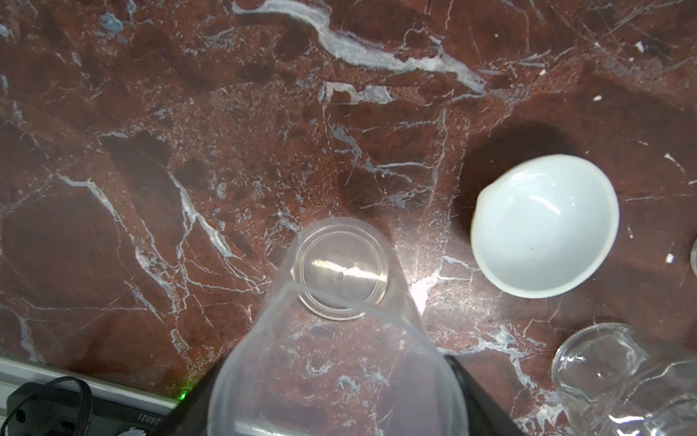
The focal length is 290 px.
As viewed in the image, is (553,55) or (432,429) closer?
(432,429)

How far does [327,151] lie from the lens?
0.150m

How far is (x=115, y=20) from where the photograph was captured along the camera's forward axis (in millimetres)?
132

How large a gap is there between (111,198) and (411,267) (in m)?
0.175

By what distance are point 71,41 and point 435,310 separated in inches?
9.30

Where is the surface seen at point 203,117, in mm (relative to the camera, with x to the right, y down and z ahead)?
(-76, -49, 145)

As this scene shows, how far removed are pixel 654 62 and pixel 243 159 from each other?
0.207 metres

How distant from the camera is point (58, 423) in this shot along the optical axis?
0.184 metres

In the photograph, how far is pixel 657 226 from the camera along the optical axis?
0.163 meters

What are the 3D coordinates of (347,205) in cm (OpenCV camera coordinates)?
(-0.1, -0.7, 15.8)

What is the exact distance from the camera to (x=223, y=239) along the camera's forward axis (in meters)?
0.163

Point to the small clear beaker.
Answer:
[341, 274]

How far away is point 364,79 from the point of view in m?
0.141

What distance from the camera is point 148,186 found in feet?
0.506

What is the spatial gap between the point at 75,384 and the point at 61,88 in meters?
0.174

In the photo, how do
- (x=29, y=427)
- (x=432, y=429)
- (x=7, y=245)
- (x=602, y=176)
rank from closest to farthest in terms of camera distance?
(x=432, y=429) < (x=602, y=176) < (x=7, y=245) < (x=29, y=427)

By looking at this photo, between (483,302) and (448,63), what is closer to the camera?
(448,63)

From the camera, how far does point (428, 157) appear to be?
0.497 ft
